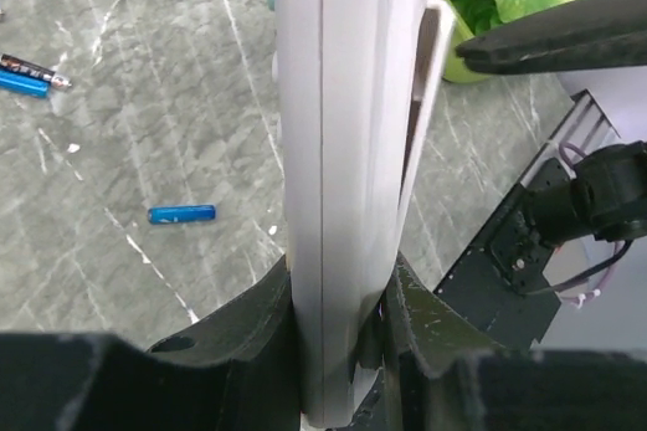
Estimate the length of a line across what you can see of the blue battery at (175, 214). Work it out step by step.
Actual span ≈ 4.3 cm
Edges: (148, 216), (215, 212)
Apparent span = √((215 - 148)² + (216 - 212)²) = 67 px
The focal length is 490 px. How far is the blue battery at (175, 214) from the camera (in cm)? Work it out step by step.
Distance from the camera = focal length × actual span / apparent span = 490 × 4.3 / 67 = 31.4 cm
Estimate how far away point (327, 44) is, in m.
0.063
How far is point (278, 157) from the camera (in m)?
0.394
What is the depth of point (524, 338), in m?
0.485
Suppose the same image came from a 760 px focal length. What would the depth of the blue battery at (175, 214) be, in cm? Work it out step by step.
Distance from the camera = focal length × actual span / apparent span = 760 × 4.3 / 67 = 48.8 cm
